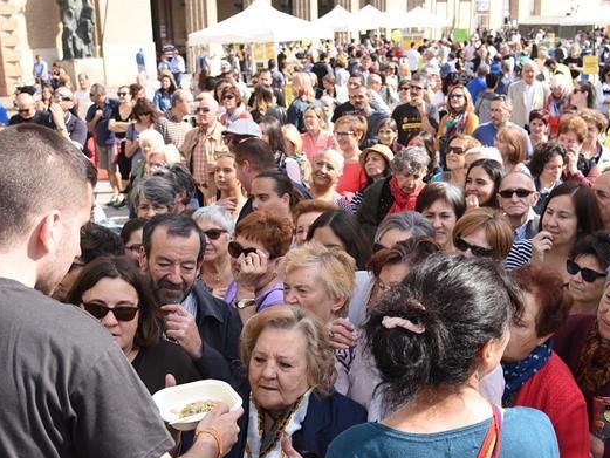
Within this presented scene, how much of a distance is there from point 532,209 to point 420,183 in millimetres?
863

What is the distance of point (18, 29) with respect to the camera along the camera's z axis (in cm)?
2370

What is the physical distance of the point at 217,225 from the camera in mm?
4329

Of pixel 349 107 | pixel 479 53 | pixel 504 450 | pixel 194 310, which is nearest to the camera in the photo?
pixel 504 450

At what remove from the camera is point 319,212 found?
4.57 meters

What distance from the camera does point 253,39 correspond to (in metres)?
18.5

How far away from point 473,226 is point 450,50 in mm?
24498

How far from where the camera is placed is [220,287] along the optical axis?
172 inches

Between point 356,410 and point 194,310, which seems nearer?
point 356,410

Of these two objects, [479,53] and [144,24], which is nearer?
[479,53]

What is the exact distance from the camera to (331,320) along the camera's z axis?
3252 mm

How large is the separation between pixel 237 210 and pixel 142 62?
2177cm

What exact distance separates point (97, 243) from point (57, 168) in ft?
8.08

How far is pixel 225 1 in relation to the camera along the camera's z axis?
126 ft

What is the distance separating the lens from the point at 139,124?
9.78 m

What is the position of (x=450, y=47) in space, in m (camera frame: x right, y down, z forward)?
(5.73, -7.08, 28.04)

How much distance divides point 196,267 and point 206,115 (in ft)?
14.7

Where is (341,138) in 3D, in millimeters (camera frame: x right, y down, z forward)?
(388, -938, 7467)

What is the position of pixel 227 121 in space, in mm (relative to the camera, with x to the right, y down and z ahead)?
(-1064, -1478, 9924)

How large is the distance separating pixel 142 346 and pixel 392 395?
60.6 inches

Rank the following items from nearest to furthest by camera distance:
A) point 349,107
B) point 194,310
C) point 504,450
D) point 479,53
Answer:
point 504,450 < point 194,310 < point 349,107 < point 479,53

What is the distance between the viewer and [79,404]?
4.39 feet

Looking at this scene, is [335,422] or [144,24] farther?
[144,24]
